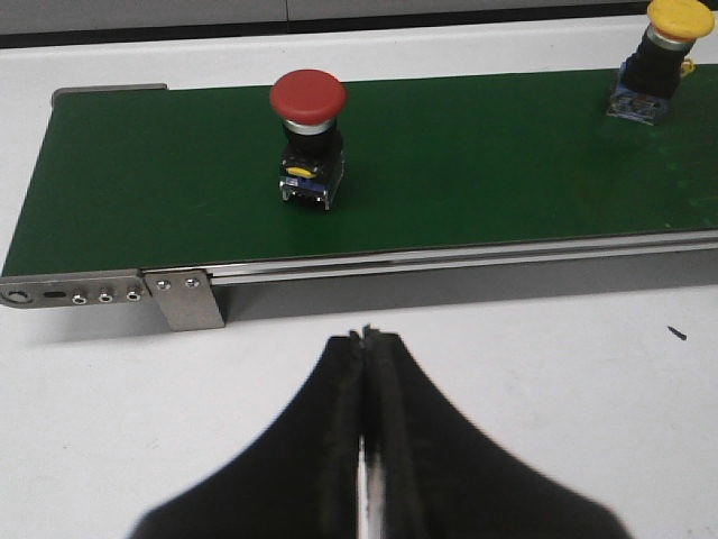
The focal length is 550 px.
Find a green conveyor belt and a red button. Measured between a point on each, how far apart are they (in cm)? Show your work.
Green conveyor belt: pixel (153, 179), depth ≈ 34.4 cm
Red button: pixel (307, 96), depth ≈ 27.9 cm
Difference across the image ≈ 10.8 cm
Depth difference = 34.4 − 27.9 = 6.5 cm
Distance = √(difference across the image² + depth difference²) = √(10.8² + 6.5²) = 12.6 cm
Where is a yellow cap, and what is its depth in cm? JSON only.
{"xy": [679, 19], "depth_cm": 32.2}
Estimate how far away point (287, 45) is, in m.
0.533
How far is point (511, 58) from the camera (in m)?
0.529
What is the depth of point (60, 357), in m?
0.348
